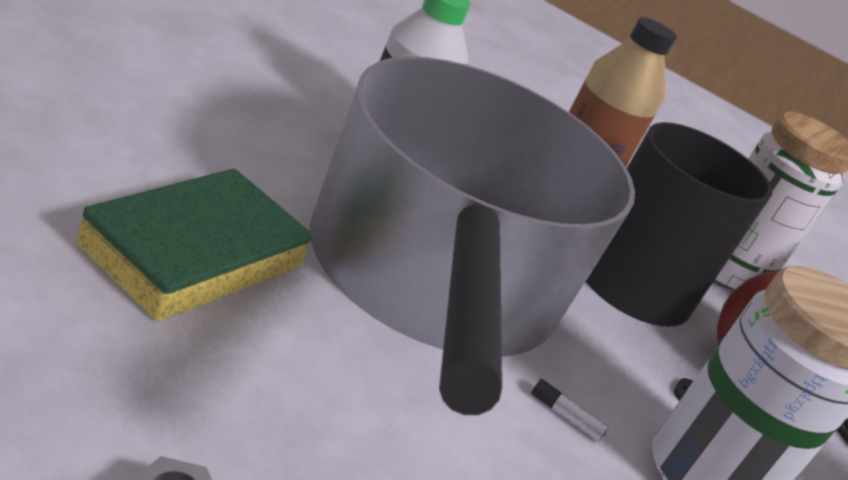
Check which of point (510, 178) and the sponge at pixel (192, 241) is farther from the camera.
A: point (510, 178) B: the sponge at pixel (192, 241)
A
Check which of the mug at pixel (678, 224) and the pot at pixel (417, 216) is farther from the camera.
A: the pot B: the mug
B
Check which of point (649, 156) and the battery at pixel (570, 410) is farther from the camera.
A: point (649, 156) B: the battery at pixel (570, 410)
A
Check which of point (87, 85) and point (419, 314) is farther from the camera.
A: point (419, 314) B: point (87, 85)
B
